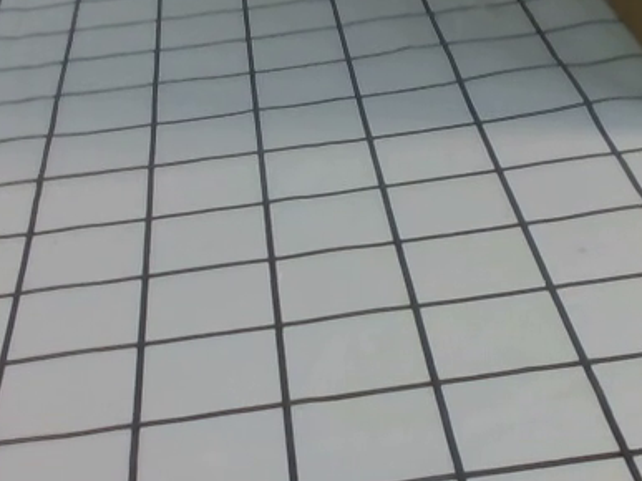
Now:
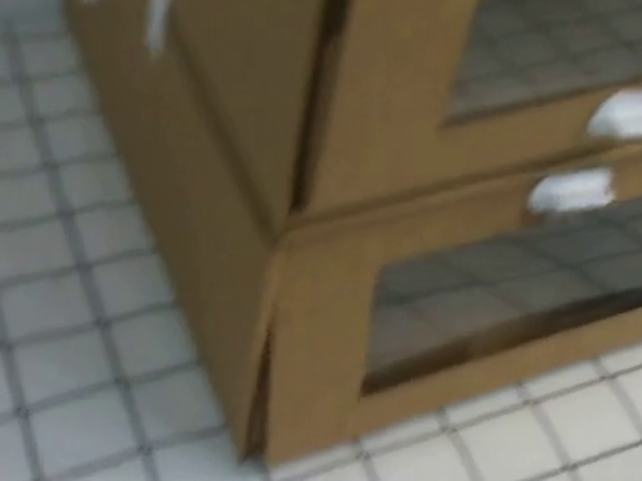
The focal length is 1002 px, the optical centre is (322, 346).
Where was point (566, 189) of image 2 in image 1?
out of view
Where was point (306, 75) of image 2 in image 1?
out of view
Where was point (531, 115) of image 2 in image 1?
out of view
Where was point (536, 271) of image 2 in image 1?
out of view
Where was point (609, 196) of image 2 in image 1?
out of view
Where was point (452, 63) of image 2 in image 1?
out of view
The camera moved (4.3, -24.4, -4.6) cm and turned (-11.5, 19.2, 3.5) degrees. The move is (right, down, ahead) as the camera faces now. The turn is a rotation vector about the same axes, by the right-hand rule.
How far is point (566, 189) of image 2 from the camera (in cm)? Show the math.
Match in image 1: out of view, so can't triangulate
Estimated depth ≈ 39.9 cm
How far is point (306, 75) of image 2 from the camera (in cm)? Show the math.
Match in image 1: out of view, so can't triangulate
Estimated depth ≈ 31.8 cm
